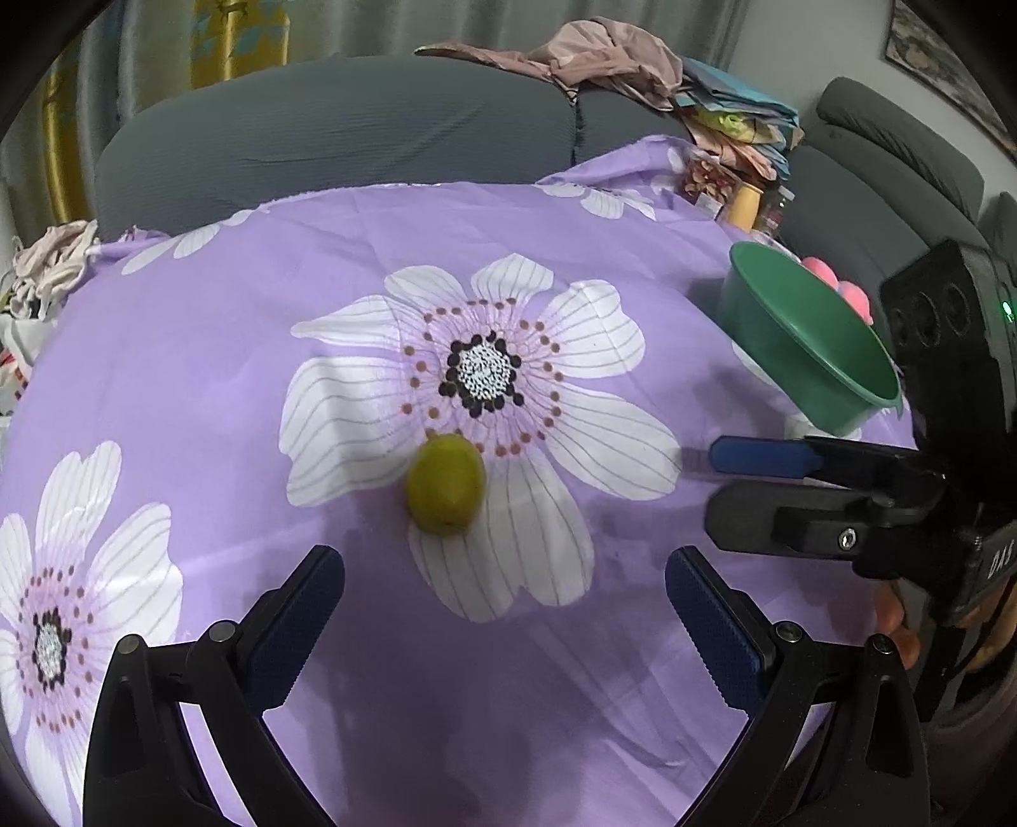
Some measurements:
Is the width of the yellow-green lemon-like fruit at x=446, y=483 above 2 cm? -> yes
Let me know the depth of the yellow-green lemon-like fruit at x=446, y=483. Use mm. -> 153 mm
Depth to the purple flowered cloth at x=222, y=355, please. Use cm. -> 20.0 cm
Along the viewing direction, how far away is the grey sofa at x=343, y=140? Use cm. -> 38.0 cm
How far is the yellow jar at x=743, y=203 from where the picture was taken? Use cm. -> 61.2 cm
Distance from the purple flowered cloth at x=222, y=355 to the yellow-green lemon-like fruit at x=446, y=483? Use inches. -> 7.1 in
